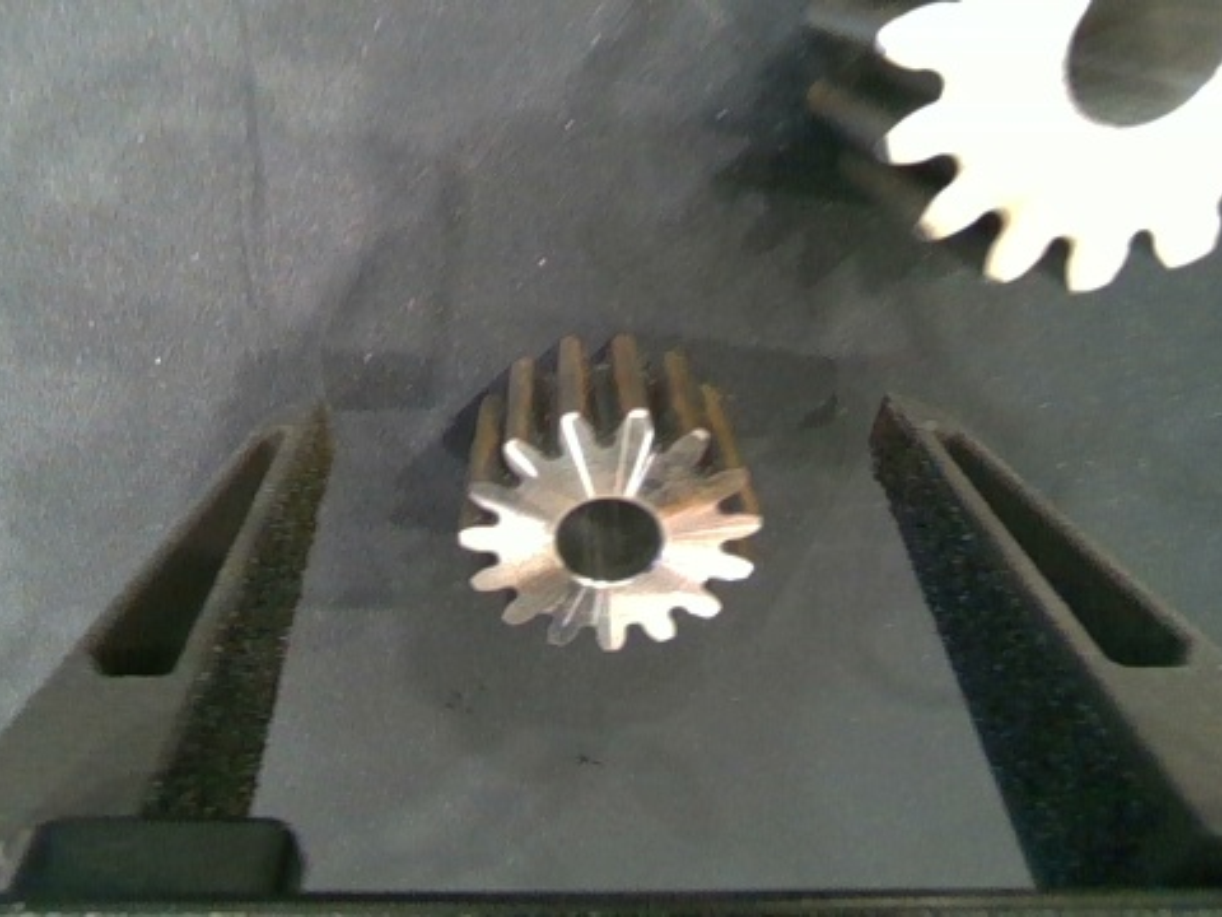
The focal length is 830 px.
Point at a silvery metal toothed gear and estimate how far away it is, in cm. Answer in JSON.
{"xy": [612, 500], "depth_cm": 11.1}
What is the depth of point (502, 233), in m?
0.118
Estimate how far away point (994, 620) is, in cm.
9.1
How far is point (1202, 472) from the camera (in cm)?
13.6
